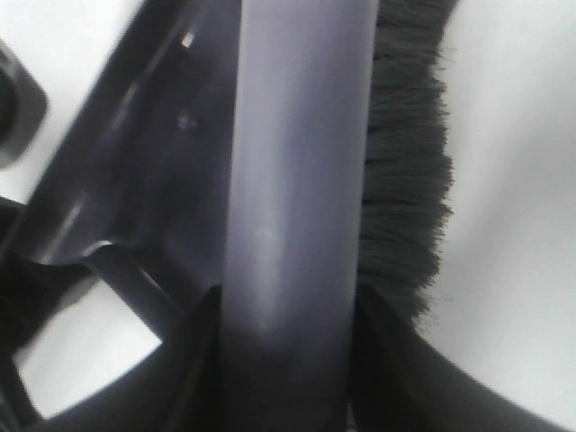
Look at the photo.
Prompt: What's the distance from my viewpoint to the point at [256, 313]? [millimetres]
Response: Roughly 90 millimetres.

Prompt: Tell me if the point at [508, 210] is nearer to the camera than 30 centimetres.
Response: Yes.

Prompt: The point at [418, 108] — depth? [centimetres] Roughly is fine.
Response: Roughly 17 centimetres.

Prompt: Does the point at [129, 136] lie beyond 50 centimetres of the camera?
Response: No.

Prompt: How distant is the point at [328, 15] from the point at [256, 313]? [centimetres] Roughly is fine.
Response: Roughly 6 centimetres.

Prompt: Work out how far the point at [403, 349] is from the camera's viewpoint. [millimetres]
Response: Roughly 85 millimetres.

